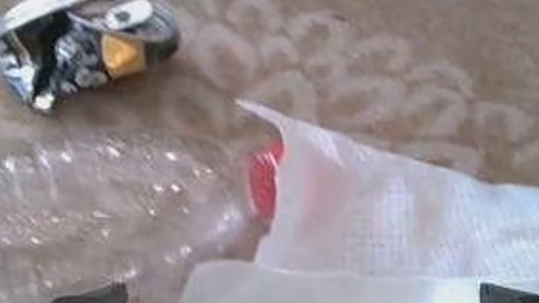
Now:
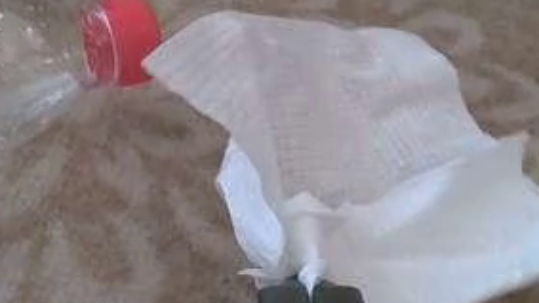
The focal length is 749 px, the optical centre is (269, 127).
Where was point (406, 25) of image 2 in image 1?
[522, 153]
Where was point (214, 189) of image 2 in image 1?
out of view
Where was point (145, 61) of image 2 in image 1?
moved
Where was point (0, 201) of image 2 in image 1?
out of view
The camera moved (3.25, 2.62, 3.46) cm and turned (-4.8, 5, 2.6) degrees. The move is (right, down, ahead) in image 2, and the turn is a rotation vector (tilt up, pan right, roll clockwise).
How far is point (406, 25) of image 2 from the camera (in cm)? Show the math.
Same point in image 1: (522, 153)
Lens distortion: small
Without the rotation = (522, 153) rotated by (4.8, -5, -2.6) degrees = (451, 81)
Shift in y = 81 − 25 = 56 px
Pixels from centre = 81 − 127 = -46 px
Depth = (focal length × move down − pixels from centre × move ahead) ÷ shift = (749 × 2.62 − (-46) × 3.46) ÷ 56 = (1962.38 − (-159.16)) ÷ 56 = 2121.54 ÷ 56 = 37.9 cm
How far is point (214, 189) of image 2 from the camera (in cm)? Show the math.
Same point in image 1: out of view, so can't triangulate
Estimated depth ≈ 27.0 cm
